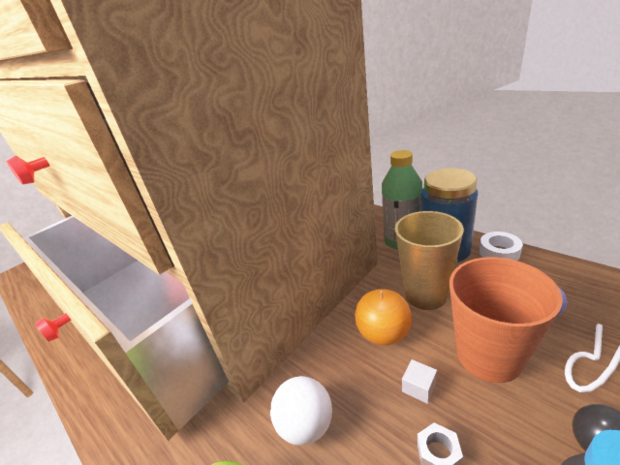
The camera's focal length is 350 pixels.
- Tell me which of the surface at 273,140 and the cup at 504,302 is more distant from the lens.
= cup at 504,302
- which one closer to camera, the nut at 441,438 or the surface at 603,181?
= nut at 441,438
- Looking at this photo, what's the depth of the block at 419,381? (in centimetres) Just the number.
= 33.6
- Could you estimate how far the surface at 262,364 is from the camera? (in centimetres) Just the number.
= 37.6
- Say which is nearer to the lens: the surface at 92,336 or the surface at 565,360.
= surface at 92,336
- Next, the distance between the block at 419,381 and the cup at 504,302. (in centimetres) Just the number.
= 12.4
